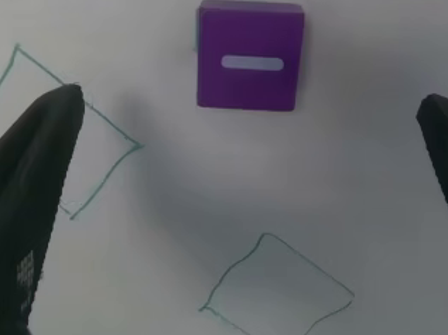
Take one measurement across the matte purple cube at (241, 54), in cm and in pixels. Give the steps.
Real size ~ 2.9 cm
Opposite edges: (199, 52), (300, 58)
Size in pixels = sqrt((300 - 199)**2 + (58 - 52)**2) = 101 px
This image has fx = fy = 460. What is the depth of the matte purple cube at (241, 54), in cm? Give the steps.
Depth = focal length * real size / size in pixels = 460 * 2.9 / 101 = 13.2 cm
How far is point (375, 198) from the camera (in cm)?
16.7
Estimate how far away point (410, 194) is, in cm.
16.6
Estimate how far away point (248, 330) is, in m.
0.198
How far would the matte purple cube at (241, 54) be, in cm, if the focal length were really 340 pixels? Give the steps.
Depth = focal length * real size / size in pixels = 340 * 2.9 / 101 = 9.8 cm
